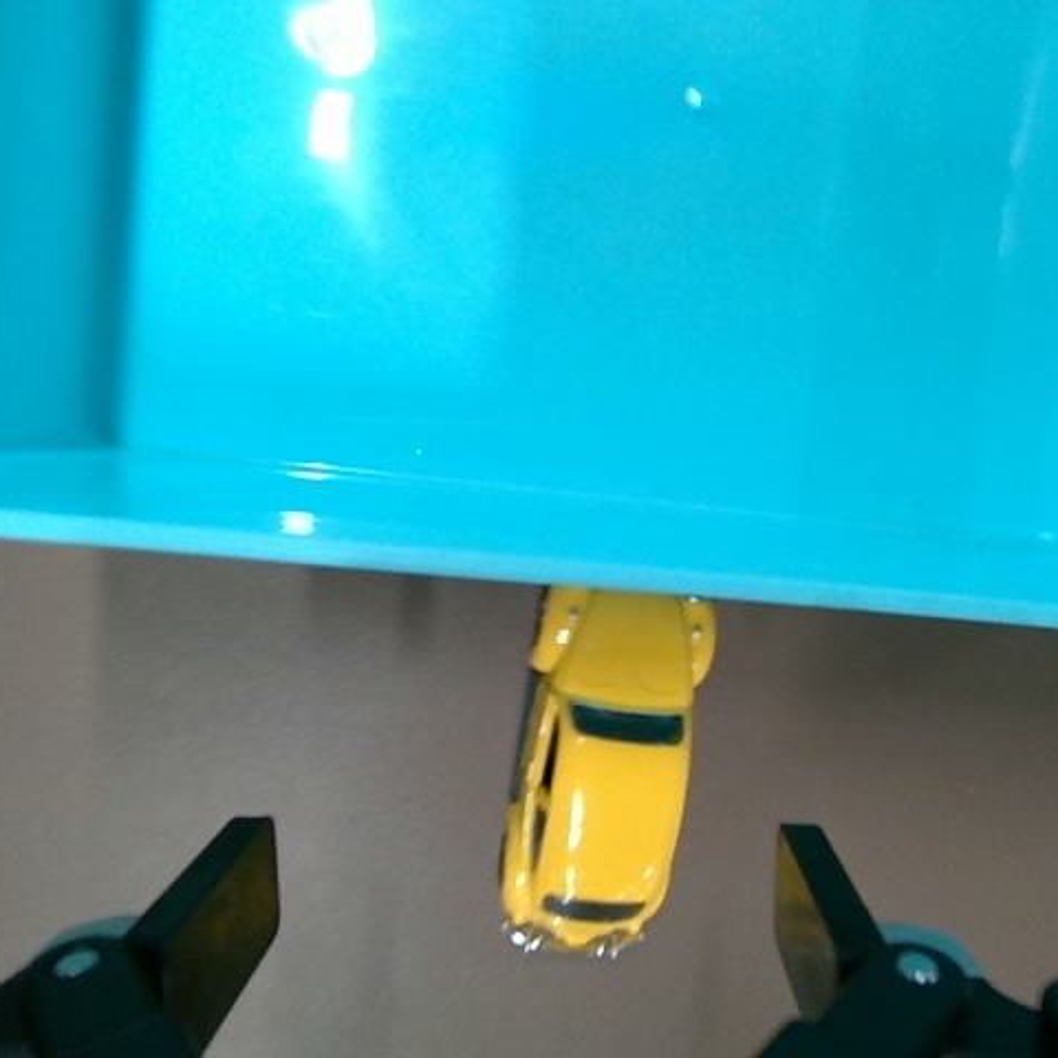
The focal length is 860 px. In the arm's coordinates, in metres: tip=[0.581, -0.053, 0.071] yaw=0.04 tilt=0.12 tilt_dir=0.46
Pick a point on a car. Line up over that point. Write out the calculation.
Car: pixel (600, 785)
Spot straight below the gripper: (520, 729)
Error right in the image ≈ 0.020 m
Error up in the image ≈ -0.010 m
Image right, in the arm's axes = (cos(yaw), sin(yaw)) = (cos(0.04), sin(0.04)) = (0.999, 0.040)
Image up, in the arm's axes = (-sin(yaw), cos(yaw)) = (-0.040, 0.999)
Move = error right × image right + error up × image up = 0.020 × (0.999, 0.040) + (-0.010) × (-0.040, 0.999) = (0.020, -0.009) m
New position = tip + move = (0.581, -0.053) + (0.020, -0.009) = (0.601, -0.062) m
Length of the move = √(0.020² + (-0.009)²) = 0.022 m
Lined up to begin with (within 0.02 m)? 0.022 ≥ 0.02, so no
